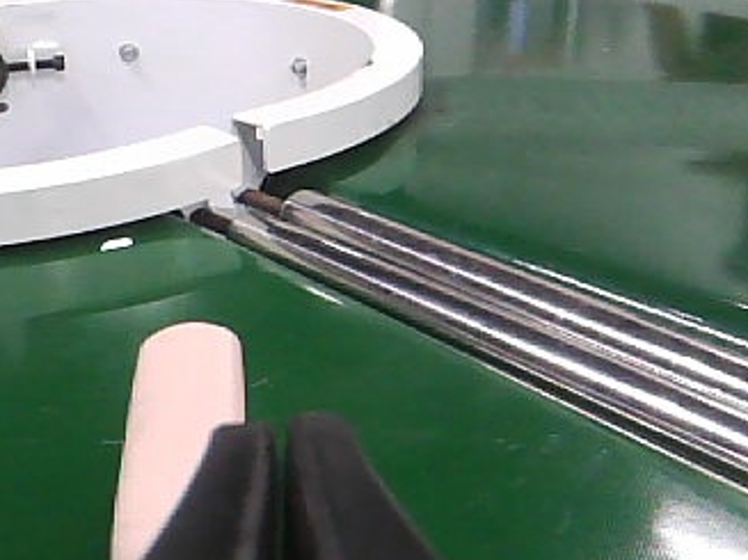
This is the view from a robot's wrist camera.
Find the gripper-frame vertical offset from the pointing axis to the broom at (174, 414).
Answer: 11.8 cm down
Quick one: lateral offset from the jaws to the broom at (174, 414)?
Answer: 3.0 cm to the left
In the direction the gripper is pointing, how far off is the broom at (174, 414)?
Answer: 21.5 cm
